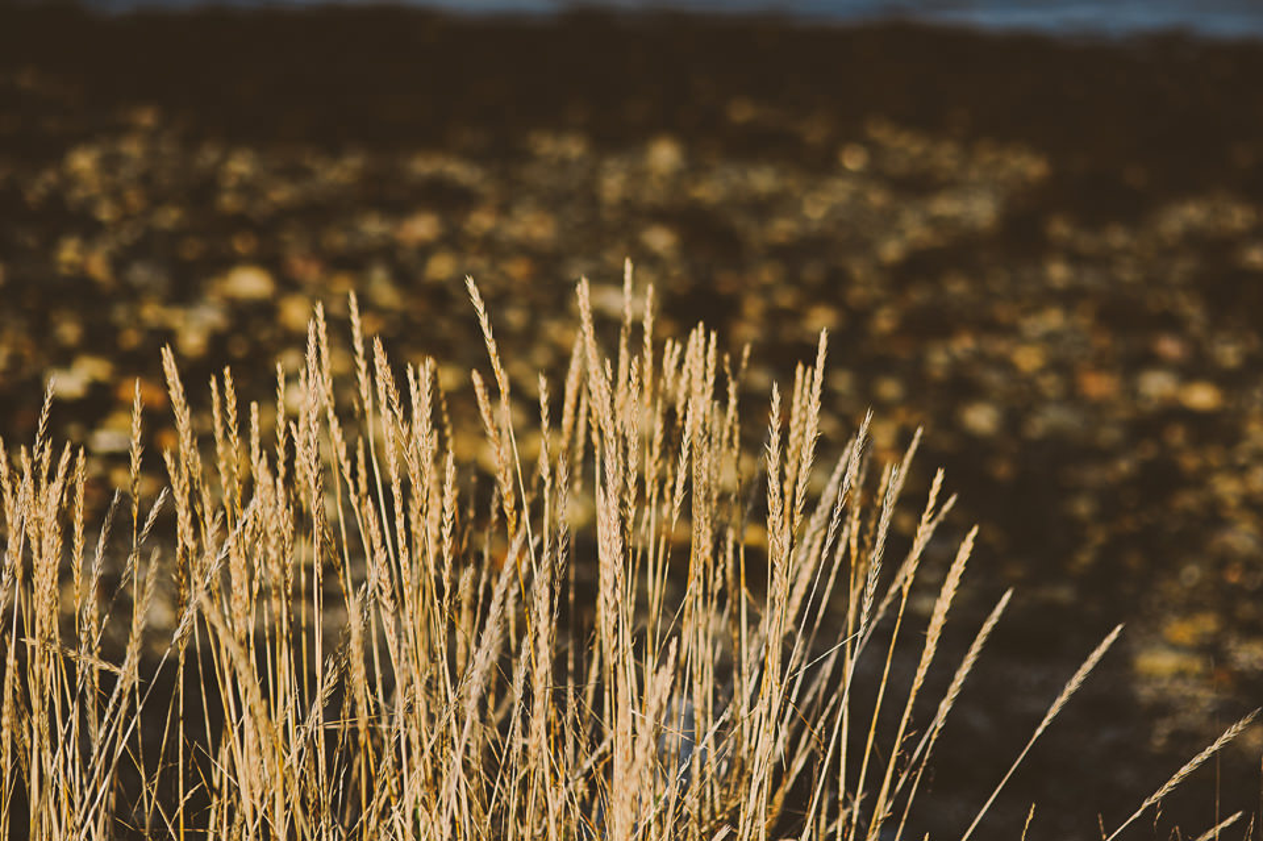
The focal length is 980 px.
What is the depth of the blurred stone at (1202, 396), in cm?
353.9
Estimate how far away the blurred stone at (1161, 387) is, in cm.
360.5
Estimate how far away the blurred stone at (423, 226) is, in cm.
448.0
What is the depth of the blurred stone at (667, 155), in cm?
576.2
